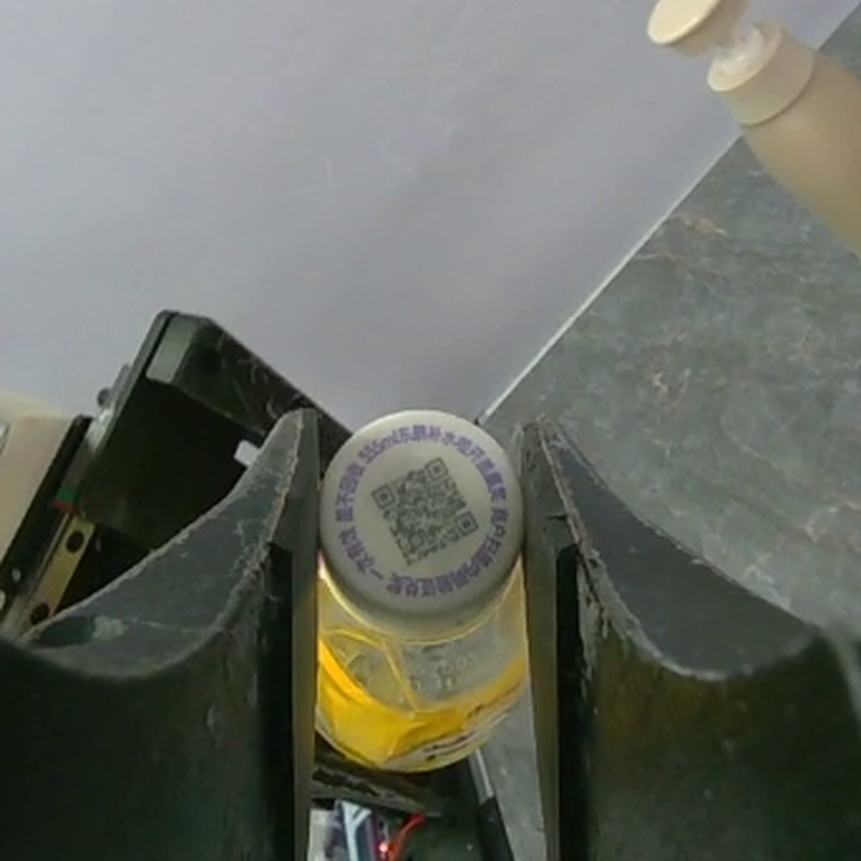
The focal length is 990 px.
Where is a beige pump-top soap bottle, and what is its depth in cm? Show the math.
Pixel: (824, 134)
Endpoints: (769, 168), (858, 79)
Apparent span = √((858 − 769)² + (168 − 79)²) = 126 px
Actual span ≈ 5.7 cm
Depth = focal length × actual span ÷ apparent span = 990 × 5.7 ÷ 126 = 44.8 cm
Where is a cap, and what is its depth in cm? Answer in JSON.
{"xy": [701, 8], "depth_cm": 43.8}
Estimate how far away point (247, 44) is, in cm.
70.5
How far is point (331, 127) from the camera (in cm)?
74.4
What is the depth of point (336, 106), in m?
0.738
